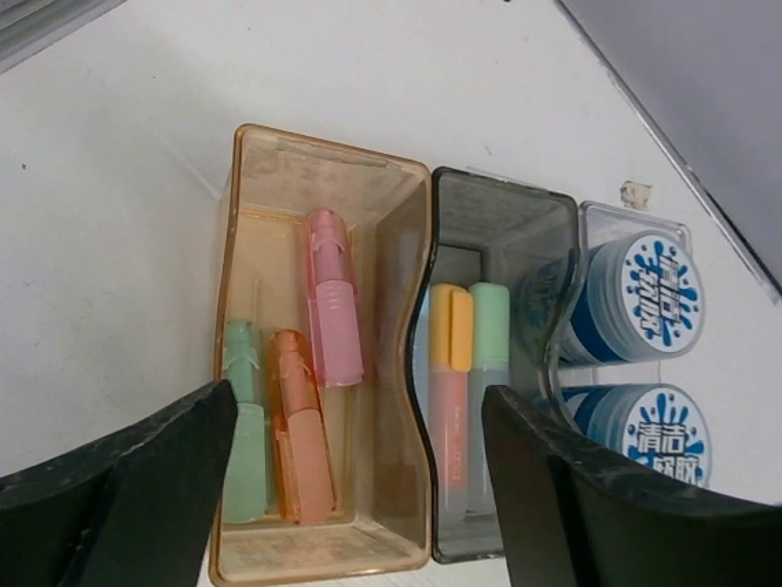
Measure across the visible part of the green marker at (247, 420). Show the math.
True size ≈ 8.4 cm
Edges: (246, 521), (248, 322)
Apparent size = √((248 − 246)² + (521 − 322)²) = 199 px
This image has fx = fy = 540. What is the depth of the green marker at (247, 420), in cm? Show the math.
Distance from the camera = focal length × true size / apparent size = 540 × 8.4 / 199 = 22.8 cm
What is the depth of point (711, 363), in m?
0.380
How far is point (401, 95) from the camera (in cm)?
30.2
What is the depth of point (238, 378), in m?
0.229
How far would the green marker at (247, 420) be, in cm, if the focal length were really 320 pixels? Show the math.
Distance from the camera = focal length × true size / apparent size = 320 × 8.4 / 199 = 13.5 cm
